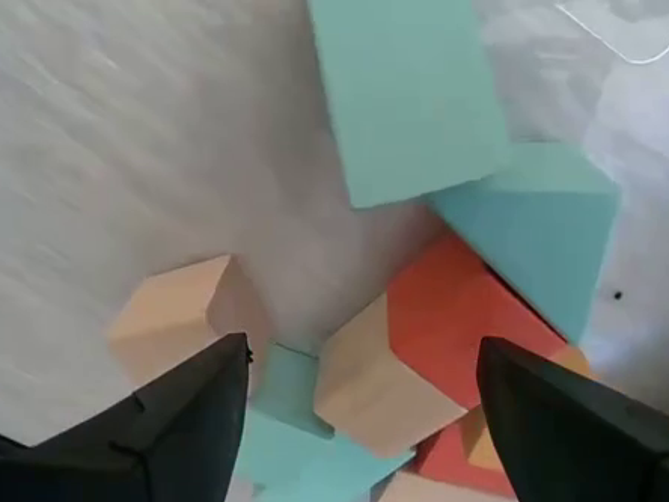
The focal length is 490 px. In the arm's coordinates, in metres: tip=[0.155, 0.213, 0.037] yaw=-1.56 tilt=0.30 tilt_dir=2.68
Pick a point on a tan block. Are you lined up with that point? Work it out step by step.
Tan block: pixel (372, 388)
Going straight down, the gripper lands at: (377, 252)
Gap right in the picture ≈ 0.002 m
Gap up in the picture ≈ -0.020 m
Picture right, in the arm's axes = (cos(yaw), sin(yaw)) = (cos(-1.56), sin(-1.56)) = (0.011, -1.000)
Picture up, in the arm's axes = (-sin(yaw), cos(yaw)) = (1.000, 0.011)
Move = gap right × picture right + gap up × picture up = 0.002 × (0.011, -1.000) + (-0.020) × (1.000, 0.011) = (-0.020, -0.002) m
Goal = tip + move = (0.155, 0.213) + (-0.020, -0.002) = (0.135, 0.211) m
Distance to move = √((-0.020)² + (-0.002)²) = 0.02010 m
Lined up (within 0.02 m)? 0.02010 ≥ 0.02, so no
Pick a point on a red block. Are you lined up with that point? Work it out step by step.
Red block: pixel (460, 315)
Going straight down, the gripper lands at: (377, 252)
Gap right in the picture ≈ 0.020 m
Gap up in the picture ≈ 0.006 m (measured parallel to the ground, though from here the point appears below the landing spot)
Picture right, in the arm's axes = (cos(yaw), sin(yaw)) = (cos(-1.56), sin(-1.56)) = (0.011, -1.000)
Picture up, in the arm's axes = (-sin(yaw), cos(yaw)) = (1.000, 0.011)
Move = gap right × picture right + gap up × picture up = 0.020 × (0.011, -1.000) + 0.006 × (1.000, 0.011) = (0.006, -0.020) m
Goal = tip + move = (0.155, 0.213) + (0.006, -0.020) = (0.161, 0.193) m
Distance to move = √(0.006² + (-0.020)²) = 0.021 m
Lined up (within 0.02 m)? 0.021 ≥ 0.02, so no
